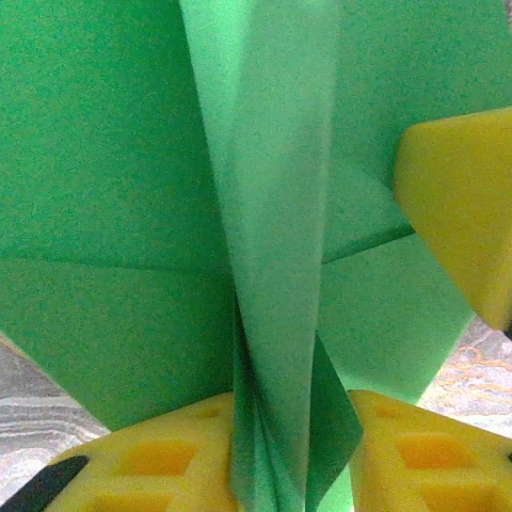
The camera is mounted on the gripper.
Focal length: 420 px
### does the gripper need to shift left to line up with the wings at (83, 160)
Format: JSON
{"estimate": true}

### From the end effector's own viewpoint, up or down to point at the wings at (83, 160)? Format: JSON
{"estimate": "up"}

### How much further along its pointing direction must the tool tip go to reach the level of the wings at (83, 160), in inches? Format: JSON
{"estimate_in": 0.4}

